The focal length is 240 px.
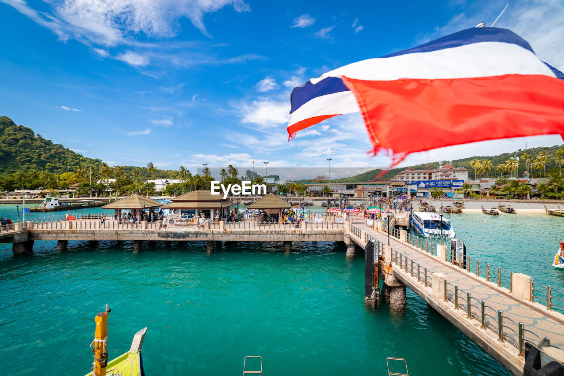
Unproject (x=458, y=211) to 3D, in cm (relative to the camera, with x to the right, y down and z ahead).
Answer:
(4705, 624, 6450)

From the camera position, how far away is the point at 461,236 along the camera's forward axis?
1421 inches

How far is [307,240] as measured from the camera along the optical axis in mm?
25844

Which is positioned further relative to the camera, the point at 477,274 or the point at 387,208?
the point at 387,208

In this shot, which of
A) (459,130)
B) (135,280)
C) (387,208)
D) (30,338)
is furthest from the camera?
(387,208)

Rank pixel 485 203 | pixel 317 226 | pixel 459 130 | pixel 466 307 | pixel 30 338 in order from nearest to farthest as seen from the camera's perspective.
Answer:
pixel 459 130, pixel 466 307, pixel 30 338, pixel 317 226, pixel 485 203

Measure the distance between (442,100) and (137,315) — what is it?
1809 cm

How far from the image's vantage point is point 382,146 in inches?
128

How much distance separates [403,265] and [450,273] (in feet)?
8.18

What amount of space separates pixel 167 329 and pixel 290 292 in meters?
8.12

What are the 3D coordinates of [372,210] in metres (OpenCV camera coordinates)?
(15.29, 3.81, 40.94)

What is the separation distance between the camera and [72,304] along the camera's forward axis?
15.9 metres

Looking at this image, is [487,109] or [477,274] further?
[477,274]

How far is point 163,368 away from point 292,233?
16.9 metres

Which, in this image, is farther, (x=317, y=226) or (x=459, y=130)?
(x=317, y=226)

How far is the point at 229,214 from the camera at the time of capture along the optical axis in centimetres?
3428

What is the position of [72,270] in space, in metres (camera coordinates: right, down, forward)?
(-18.95, 7.48, 21.78)

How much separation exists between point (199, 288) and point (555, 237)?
1874 inches

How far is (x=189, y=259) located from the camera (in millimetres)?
25219

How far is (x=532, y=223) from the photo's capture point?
152 ft

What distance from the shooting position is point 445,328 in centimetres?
1314

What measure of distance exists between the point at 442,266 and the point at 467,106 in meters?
14.4

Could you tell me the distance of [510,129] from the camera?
10.6 feet
